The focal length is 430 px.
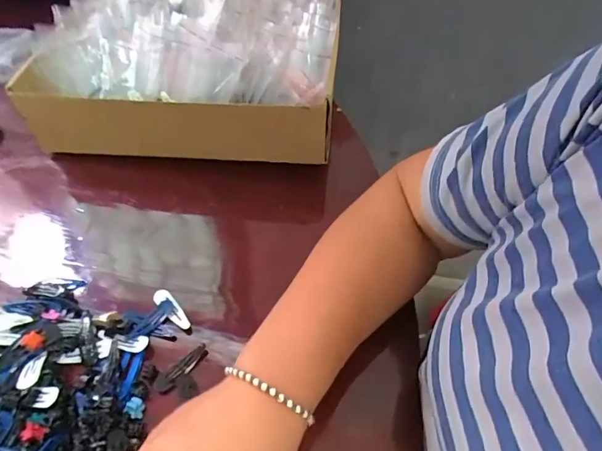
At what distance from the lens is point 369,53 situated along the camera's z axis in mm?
742

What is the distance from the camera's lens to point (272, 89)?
453mm

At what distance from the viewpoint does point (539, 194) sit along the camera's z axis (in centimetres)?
22.3

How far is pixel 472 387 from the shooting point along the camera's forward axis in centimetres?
23.0

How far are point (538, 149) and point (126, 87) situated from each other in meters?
0.42

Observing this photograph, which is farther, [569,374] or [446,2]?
[446,2]

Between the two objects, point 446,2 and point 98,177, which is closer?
point 98,177

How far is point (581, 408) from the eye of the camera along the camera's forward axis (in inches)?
7.29

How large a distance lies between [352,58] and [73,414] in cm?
67.7

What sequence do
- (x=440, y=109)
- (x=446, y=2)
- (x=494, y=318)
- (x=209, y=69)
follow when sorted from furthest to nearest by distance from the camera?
(x=440, y=109) > (x=446, y=2) > (x=209, y=69) > (x=494, y=318)

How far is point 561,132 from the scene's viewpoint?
0.701 feet

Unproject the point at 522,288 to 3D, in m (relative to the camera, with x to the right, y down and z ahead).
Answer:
(0.113, 0.032, 0.222)

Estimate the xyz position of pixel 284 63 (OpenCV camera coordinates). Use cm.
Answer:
(-1.7, -16.1, 43.0)

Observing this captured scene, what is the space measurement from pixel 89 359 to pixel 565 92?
0.37m

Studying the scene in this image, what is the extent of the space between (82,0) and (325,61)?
1.066 ft

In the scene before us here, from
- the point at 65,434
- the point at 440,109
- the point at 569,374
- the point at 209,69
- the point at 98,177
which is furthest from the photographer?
the point at 440,109

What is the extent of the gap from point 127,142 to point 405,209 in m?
0.30

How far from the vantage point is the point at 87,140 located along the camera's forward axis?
1.514ft

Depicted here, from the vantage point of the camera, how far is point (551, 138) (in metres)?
0.22

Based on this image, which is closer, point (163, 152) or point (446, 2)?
point (163, 152)

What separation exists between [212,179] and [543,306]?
1.220 ft

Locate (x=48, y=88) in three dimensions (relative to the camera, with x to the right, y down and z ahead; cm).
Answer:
(-26.1, -14.2, 44.6)

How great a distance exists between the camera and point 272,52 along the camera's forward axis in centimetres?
43.1
